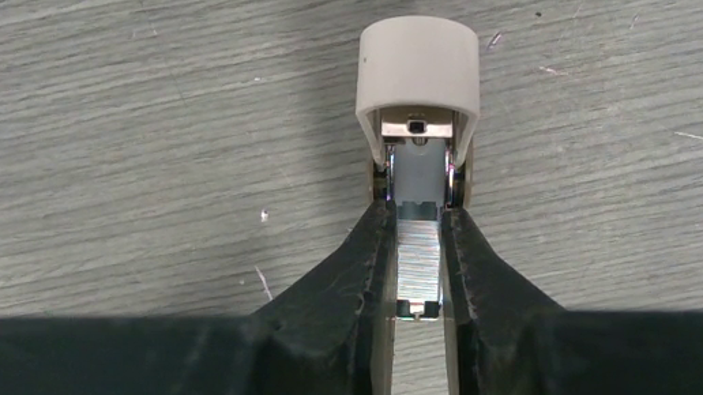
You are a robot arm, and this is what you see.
How far are the gripper fingertips from the ribbed silvery staple strip at (x=417, y=258)? Answer in a sentence.
From the end effector fingertips to the ribbed silvery staple strip at (x=417, y=258) it is 1 cm.
